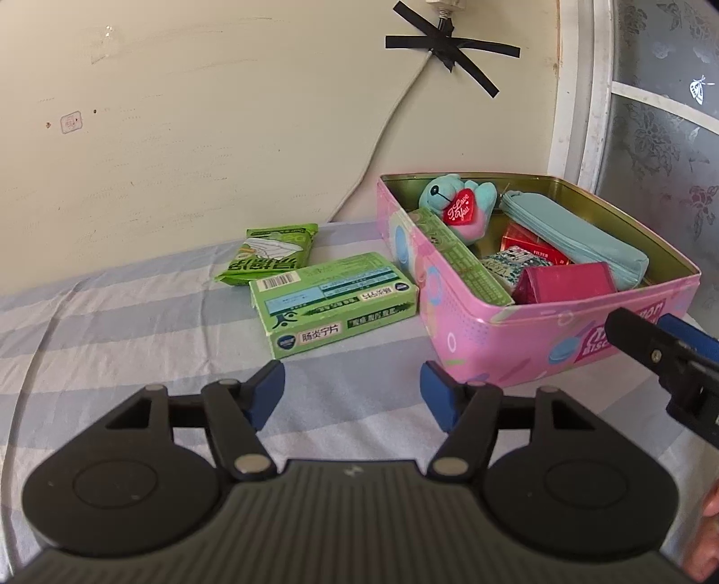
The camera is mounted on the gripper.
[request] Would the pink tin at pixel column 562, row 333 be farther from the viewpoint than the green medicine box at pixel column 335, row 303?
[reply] no
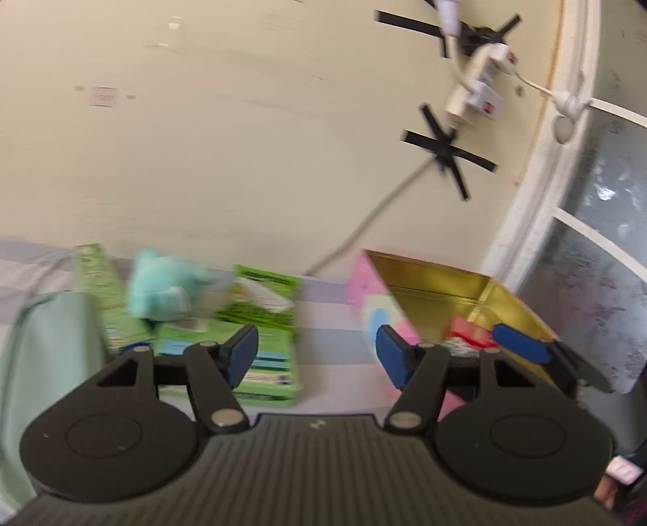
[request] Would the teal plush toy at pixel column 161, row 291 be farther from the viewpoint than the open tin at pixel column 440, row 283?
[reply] no
